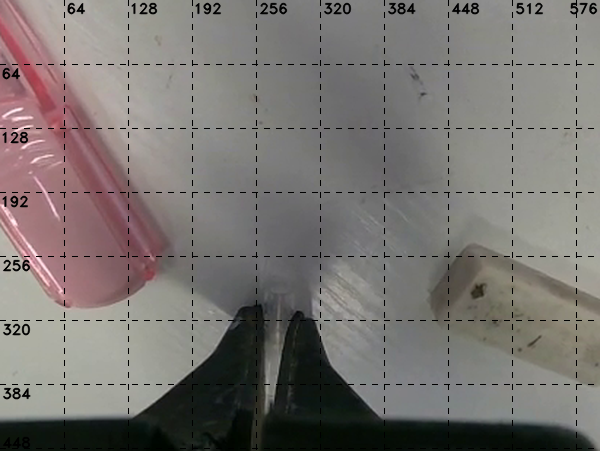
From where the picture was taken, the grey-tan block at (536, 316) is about 139 mm away.
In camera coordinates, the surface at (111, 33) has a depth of 113 mm.
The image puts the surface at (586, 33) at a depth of 118 mm.
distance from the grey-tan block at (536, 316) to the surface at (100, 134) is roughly 110 mm
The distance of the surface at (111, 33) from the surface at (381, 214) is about 69 mm.
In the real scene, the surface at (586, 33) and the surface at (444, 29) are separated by 30 mm, point to point.
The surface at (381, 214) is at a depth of 136 mm.
